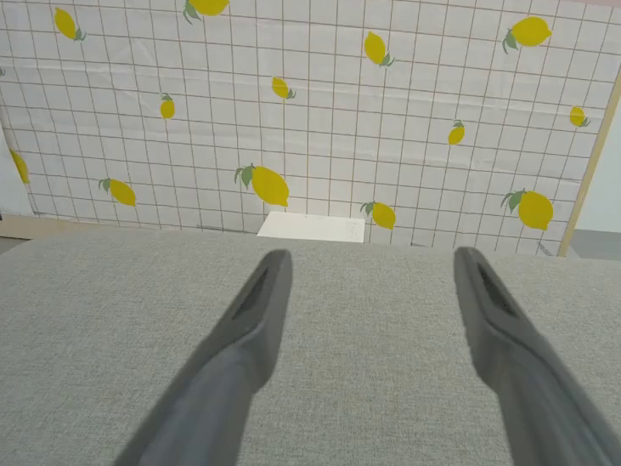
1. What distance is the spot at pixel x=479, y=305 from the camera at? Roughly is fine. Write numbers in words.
Eighty-four millimetres.
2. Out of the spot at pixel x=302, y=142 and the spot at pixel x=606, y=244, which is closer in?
The spot at pixel x=302, y=142.
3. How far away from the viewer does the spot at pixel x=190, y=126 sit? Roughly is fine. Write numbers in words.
Eight hundred eighty-one millimetres.
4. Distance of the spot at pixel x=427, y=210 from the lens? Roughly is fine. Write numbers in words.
Eight hundred ninety-five millimetres.
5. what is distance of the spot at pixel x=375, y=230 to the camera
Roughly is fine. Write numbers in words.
Nine hundred thirty-eight millimetres.
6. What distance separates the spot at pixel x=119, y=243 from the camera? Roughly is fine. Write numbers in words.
Four hundred twenty millimetres.
